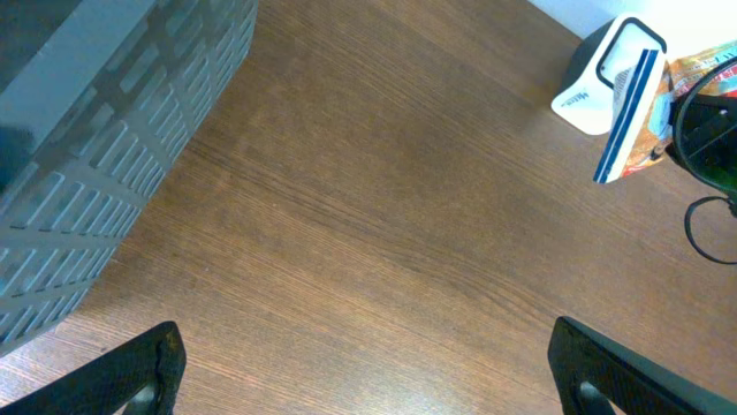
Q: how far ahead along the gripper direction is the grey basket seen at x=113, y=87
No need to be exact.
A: about 10 centimeters
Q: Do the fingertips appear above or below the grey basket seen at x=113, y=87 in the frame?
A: below
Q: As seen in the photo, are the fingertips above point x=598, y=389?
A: yes
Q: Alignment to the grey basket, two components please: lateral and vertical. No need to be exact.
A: 11 centimeters to the left; 5 centimeters up
